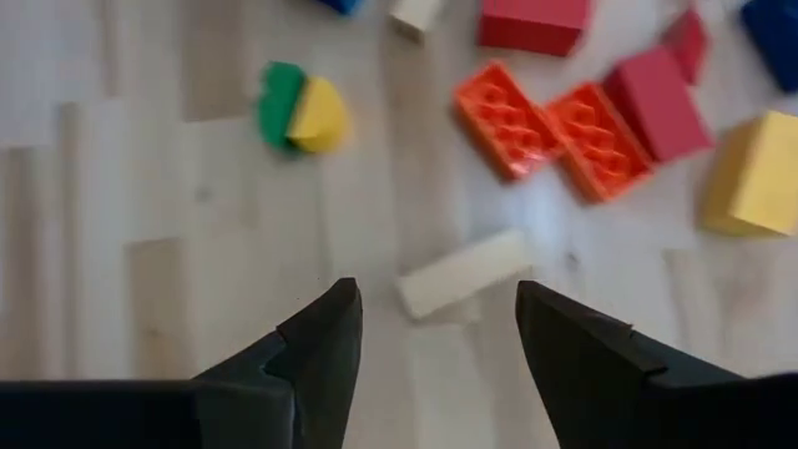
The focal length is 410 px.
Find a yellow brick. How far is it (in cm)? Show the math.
Location: (752, 173)
Edge pixels: (747, 121), (747, 236)
Span in the image = 236 − 121 = 115 px
Actual span ≈ 6.3 cm
Depth = focal length × actual span / span in the image = 410 × 6.3 / 115 = 22.5 cm
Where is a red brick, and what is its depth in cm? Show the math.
Location: (655, 86)
Edge pixels: (631, 58), (684, 156)
Span in the image = √((684 − 631)² + (156 − 58)²) = 111 px
Actual span ≈ 6.1 cm
Depth = focal length × actual span / span in the image = 410 × 6.1 / 111 = 22.5 cm
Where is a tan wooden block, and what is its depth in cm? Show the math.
Location: (464, 275)
Edge pixels: (402, 301), (526, 245)
Span in the image = √((526 − 402)² + (301 − 245)²) = 136 px
Actual span ≈ 7.7 cm
Depth = focal length × actual span / span in the image = 410 × 7.7 / 136 = 23.2 cm
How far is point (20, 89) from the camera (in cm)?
27.9
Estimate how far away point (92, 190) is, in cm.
26.9
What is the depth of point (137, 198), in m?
0.27
